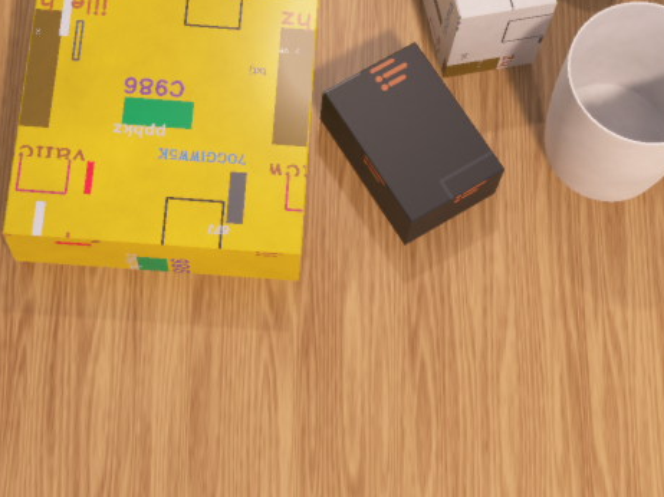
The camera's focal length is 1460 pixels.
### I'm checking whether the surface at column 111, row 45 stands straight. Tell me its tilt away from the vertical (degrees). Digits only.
90

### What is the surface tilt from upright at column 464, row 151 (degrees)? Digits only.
90

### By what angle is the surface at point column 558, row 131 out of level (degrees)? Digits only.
87

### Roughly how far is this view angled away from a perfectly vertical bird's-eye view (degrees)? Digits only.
20

